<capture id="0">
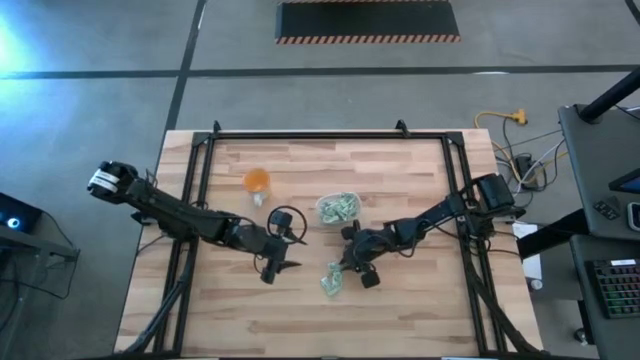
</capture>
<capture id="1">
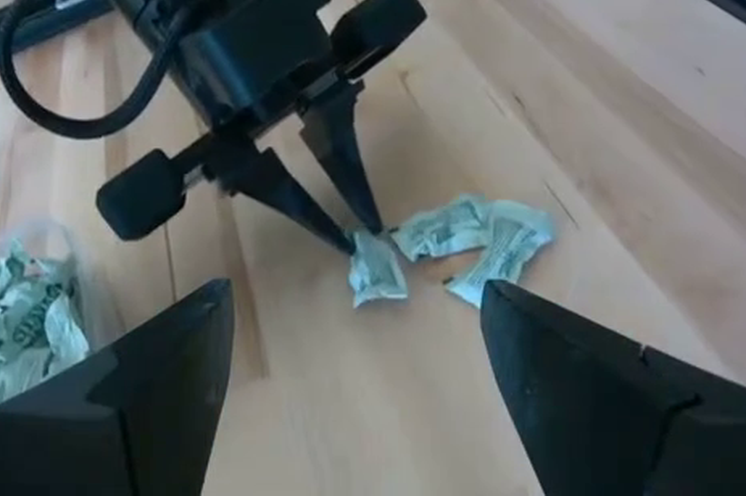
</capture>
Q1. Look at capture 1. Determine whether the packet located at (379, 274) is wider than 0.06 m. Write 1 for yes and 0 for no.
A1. 0

